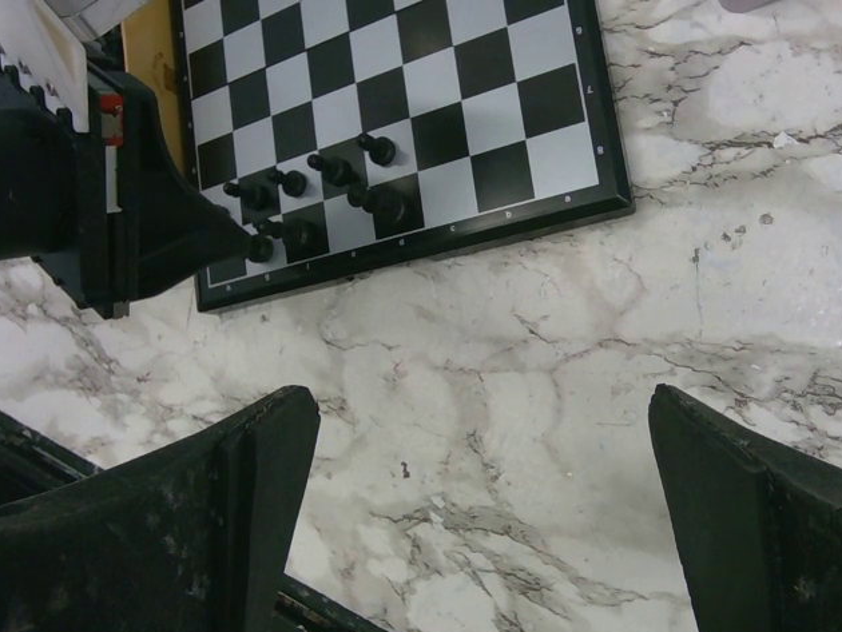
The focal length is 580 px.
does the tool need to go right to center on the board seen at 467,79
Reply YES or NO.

NO

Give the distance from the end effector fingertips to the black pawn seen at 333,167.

9.1 in

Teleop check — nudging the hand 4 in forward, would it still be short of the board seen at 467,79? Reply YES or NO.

YES

